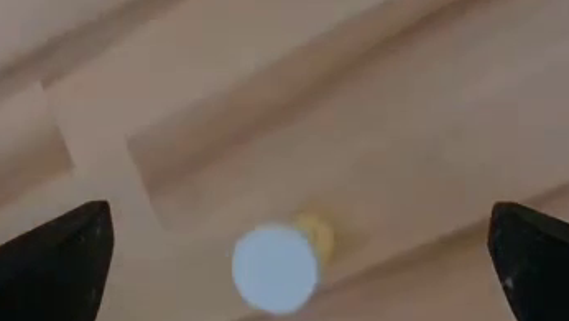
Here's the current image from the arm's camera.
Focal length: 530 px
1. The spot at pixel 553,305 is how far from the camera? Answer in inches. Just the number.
3.5
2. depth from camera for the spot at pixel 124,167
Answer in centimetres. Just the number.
24.2
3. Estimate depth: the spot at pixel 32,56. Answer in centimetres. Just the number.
25.1
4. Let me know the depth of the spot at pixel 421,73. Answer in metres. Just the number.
0.211
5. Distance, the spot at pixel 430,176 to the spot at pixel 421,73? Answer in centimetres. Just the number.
4.1
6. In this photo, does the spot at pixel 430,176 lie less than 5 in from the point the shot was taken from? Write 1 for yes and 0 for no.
0
